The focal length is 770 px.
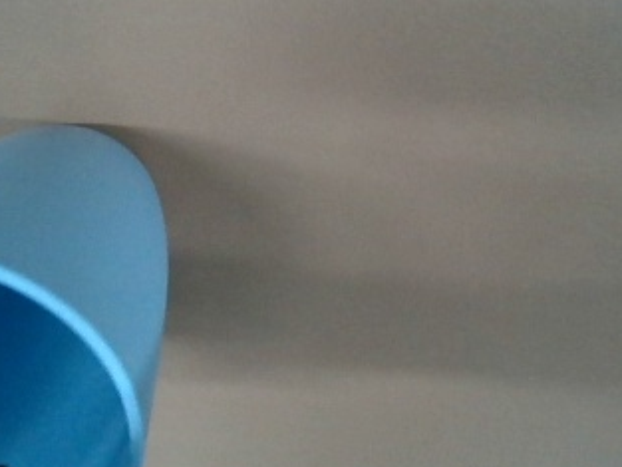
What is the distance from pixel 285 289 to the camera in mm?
252

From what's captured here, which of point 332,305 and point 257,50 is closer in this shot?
point 257,50

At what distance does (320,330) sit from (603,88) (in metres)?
0.116

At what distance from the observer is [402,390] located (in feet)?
0.883

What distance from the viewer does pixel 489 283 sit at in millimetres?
250

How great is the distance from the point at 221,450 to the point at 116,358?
0.154m

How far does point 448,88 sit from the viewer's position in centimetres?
22.2

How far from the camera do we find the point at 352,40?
216 millimetres

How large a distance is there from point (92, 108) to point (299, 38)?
0.065m

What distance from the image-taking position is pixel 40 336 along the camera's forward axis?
0.719 feet

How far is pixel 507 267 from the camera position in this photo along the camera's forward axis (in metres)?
0.247

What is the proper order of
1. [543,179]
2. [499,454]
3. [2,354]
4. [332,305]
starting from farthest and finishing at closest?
[499,454]
[332,305]
[543,179]
[2,354]

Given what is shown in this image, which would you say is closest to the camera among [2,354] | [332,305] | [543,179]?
[2,354]

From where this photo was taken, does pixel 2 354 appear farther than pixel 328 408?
No

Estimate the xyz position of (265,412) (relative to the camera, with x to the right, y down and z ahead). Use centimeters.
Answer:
(-1.6, 6.3, 27.4)

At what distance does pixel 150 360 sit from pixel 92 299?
2.3 centimetres

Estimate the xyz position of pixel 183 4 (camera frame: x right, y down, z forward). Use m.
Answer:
(-0.036, -0.064, 0.212)

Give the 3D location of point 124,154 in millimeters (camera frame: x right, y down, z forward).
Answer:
(-55, -23, 223)

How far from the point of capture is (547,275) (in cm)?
24.9

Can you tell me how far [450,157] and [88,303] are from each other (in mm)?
128

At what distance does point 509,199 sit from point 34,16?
150mm

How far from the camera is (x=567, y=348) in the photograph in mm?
261

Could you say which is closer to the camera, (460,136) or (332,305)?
(460,136)
